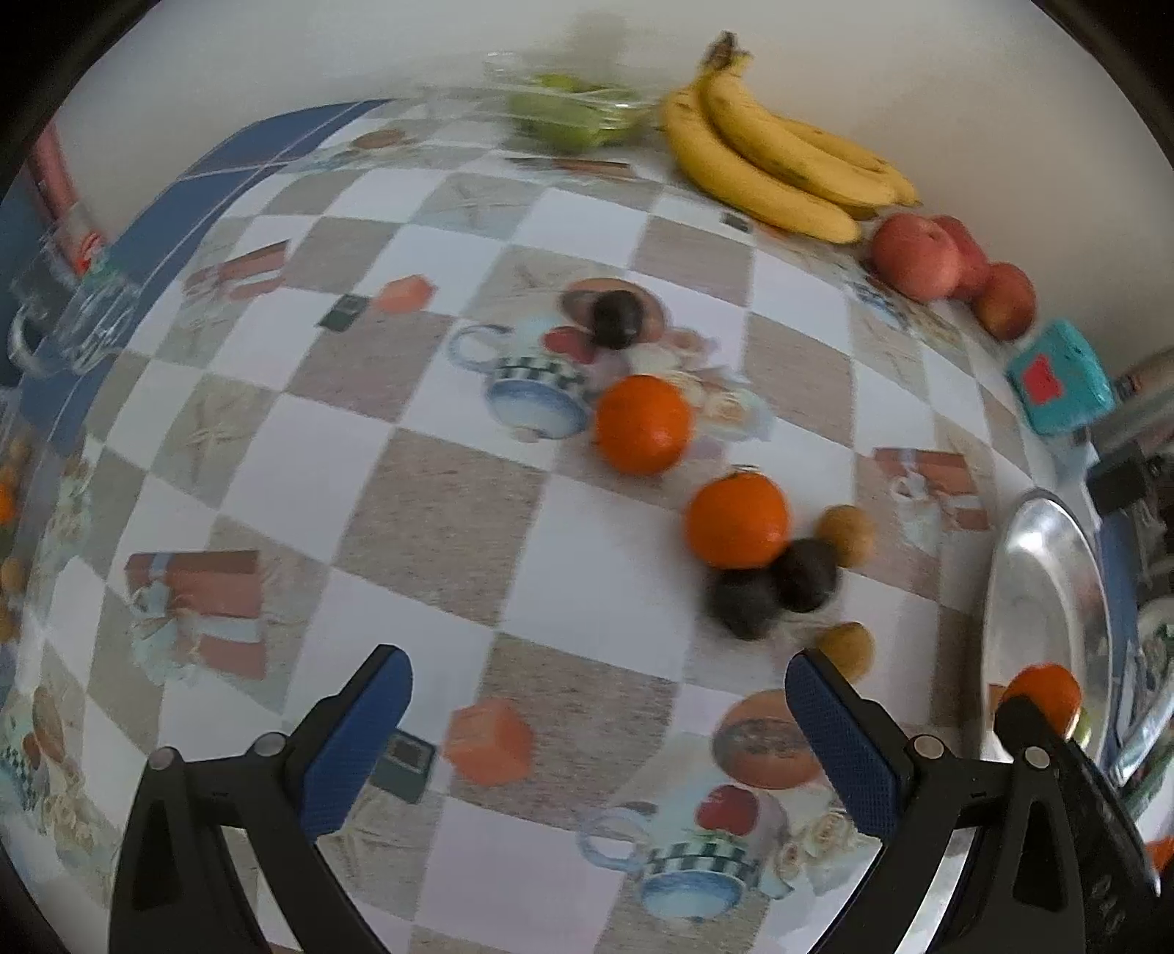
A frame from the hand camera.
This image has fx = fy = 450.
[request] open gripper how much for the orange at 642,415 (m)? Round it. Number only.
[reply] 0.03
[request] Estimate how far from the lens the small round tan fruit at 845,525 is. I need it in m. Round it. Number only.
[reply] 0.16
[request] I'd like the distance from the camera to the orange at 642,415. I need it in m. Round it. Number only.
[reply] 0.15
